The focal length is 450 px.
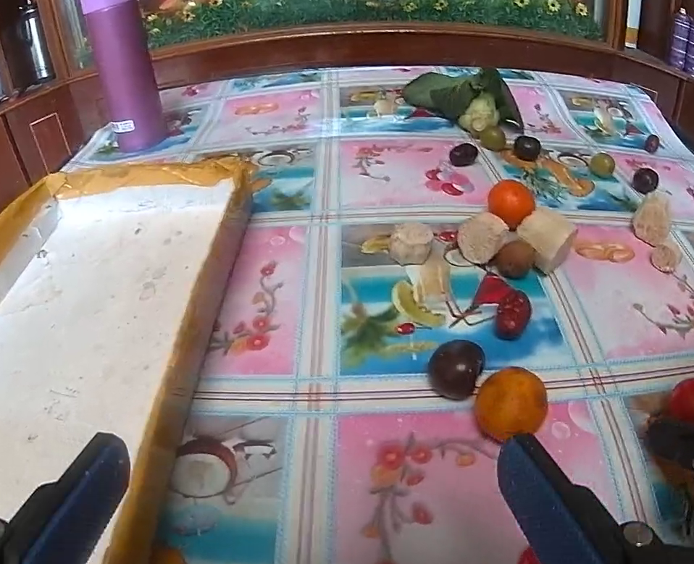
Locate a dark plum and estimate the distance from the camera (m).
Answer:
[456,368], 0.189 m

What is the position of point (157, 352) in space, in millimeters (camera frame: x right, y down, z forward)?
(-101, 37, 221)

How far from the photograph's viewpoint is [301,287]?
10.21 inches

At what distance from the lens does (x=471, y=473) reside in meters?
0.17

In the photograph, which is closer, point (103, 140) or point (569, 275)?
point (569, 275)

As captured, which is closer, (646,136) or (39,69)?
(646,136)

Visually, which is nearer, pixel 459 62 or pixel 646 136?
pixel 646 136

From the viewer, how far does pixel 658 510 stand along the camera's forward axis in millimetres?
141

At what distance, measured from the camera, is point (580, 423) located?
0.595ft

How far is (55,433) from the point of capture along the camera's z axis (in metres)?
0.18

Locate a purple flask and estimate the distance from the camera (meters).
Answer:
(122, 56), 0.386 meters

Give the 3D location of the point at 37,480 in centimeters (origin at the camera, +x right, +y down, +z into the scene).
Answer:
(-14.6, 9.3, 15.9)

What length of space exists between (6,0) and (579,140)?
1692 mm

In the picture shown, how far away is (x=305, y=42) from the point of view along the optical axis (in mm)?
1145

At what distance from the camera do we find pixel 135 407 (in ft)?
0.64

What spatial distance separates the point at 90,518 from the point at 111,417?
0.13 m

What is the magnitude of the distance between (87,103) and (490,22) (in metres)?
1.30

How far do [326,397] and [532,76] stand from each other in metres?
0.54

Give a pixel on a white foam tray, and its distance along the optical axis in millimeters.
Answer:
(30, 352), 221 millimeters

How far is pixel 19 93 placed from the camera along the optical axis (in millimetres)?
1101
